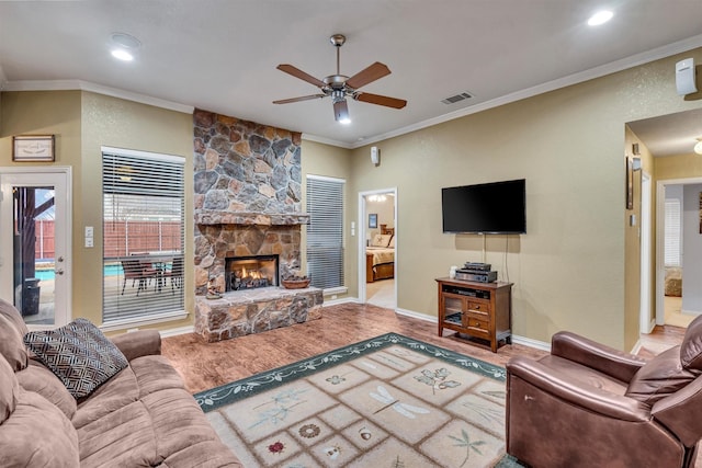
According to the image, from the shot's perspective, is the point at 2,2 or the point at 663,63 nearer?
the point at 2,2

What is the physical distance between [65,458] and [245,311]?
3294 mm

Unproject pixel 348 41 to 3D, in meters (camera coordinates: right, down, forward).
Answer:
(-0.02, -1.68, 2.88)

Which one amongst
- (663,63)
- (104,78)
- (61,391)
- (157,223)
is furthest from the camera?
(157,223)

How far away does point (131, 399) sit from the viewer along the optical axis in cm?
177

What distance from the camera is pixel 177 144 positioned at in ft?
14.5

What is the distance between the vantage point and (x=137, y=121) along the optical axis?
4.11 meters

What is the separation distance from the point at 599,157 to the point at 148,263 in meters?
5.34

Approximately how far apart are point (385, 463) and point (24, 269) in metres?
4.36

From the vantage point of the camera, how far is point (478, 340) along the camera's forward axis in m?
4.09

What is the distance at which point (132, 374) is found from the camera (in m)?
2.07

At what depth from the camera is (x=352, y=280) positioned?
20.8 feet

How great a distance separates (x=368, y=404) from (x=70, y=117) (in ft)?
14.4

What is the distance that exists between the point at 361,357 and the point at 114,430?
7.75ft

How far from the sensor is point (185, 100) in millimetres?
4211

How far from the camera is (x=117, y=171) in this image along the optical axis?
4.04 m

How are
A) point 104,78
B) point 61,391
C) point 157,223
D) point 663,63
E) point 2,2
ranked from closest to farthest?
1. point 61,391
2. point 2,2
3. point 663,63
4. point 104,78
5. point 157,223

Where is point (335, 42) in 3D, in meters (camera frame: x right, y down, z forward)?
(-0.14, -1.65, 2.84)

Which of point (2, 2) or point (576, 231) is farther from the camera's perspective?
point (576, 231)

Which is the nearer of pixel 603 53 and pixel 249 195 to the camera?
pixel 603 53

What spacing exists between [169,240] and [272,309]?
1.65 meters

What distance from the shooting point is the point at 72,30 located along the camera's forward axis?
274 cm

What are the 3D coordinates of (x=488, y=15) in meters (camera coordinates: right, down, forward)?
(1.06, -1.68, 2.55)
